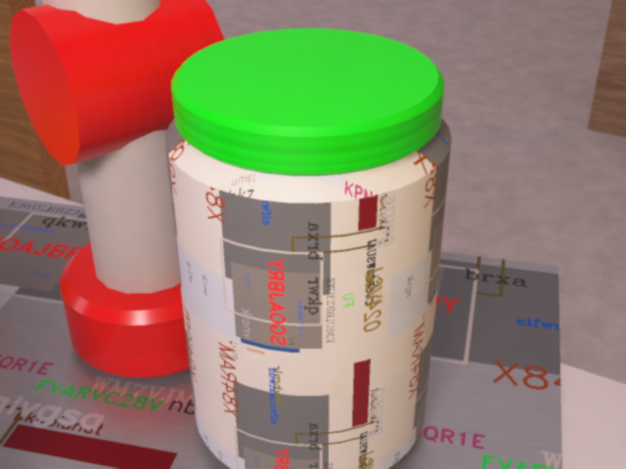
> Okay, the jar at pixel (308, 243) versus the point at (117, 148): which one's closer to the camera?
Should be the jar at pixel (308, 243).
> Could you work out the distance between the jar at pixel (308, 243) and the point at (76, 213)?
Estimated: 25.7 cm.
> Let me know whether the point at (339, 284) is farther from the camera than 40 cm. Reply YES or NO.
NO
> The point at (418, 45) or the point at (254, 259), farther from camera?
That's the point at (418, 45).
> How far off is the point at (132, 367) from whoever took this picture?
Roughly 33.8 cm from the viewpoint.
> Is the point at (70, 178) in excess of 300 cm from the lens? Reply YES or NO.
NO
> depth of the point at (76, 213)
That's 45.7 cm.
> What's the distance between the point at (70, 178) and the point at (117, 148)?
~187.2 cm
